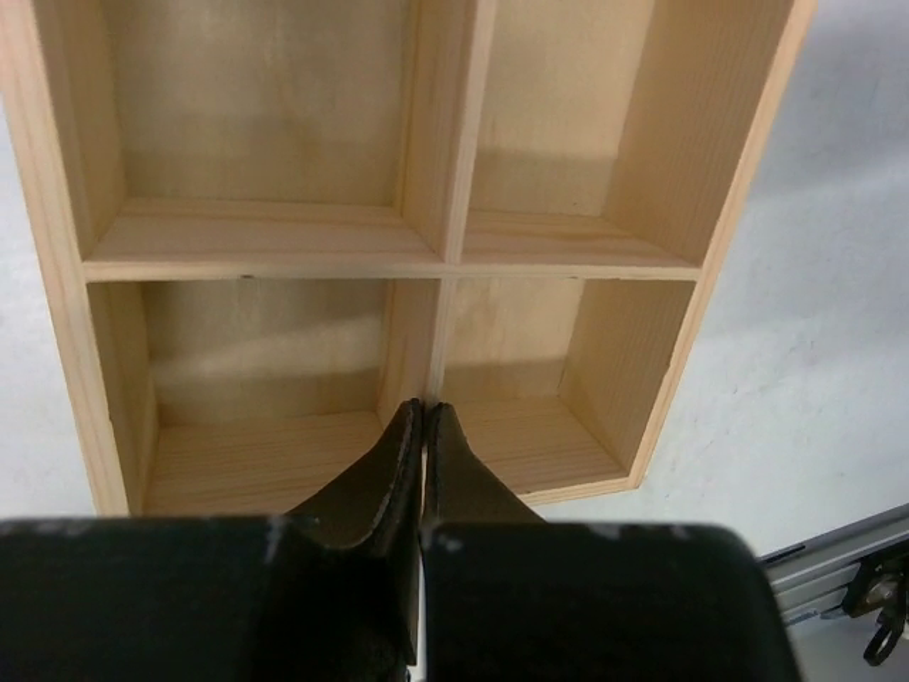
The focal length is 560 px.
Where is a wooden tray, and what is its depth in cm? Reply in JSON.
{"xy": [314, 213], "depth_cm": 15.4}
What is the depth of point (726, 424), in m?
0.280
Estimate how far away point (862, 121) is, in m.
0.217
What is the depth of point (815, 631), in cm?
45.2
